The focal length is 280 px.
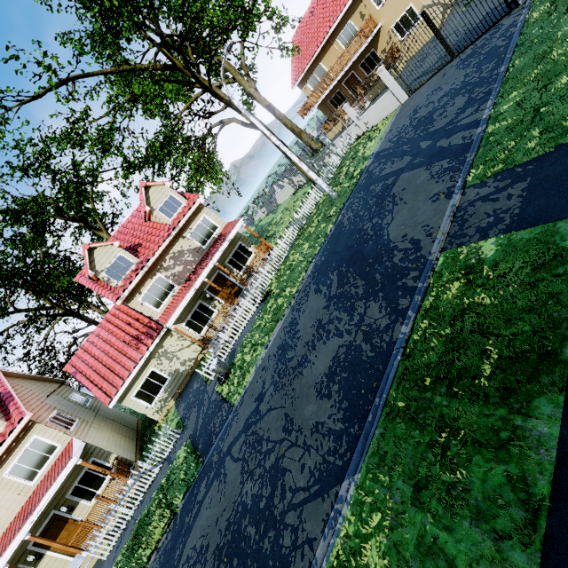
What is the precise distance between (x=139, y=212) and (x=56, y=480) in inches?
631

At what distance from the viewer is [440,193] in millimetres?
8773

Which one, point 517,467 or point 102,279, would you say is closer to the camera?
point 517,467

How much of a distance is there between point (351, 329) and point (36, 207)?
2821 centimetres

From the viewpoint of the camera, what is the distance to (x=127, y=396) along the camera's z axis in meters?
17.0

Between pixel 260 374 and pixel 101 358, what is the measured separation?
1246 centimetres

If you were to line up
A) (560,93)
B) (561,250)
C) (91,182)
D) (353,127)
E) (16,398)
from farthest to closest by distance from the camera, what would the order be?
(91,182) → (353,127) → (16,398) → (560,93) → (561,250)

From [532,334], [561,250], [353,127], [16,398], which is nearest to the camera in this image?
[532,334]

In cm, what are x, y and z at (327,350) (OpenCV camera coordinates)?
(133, 200, 859)

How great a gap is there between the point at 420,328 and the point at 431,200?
4.83 meters

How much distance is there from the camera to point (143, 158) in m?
37.4

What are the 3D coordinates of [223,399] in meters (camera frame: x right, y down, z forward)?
(-2.69, 5.13, 12.59)

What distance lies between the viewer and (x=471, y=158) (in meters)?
8.48

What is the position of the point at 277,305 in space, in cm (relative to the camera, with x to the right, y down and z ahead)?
(-33, 107, 1396)

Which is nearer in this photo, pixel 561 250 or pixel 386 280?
pixel 561 250

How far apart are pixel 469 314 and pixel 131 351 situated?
58.8 feet

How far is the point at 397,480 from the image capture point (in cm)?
475

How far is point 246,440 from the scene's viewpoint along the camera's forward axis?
364 inches

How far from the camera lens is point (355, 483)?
211 inches

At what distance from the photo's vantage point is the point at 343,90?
29656 millimetres

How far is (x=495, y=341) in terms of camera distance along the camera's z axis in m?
4.60

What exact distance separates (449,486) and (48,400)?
2183cm

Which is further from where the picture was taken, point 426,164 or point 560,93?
point 426,164
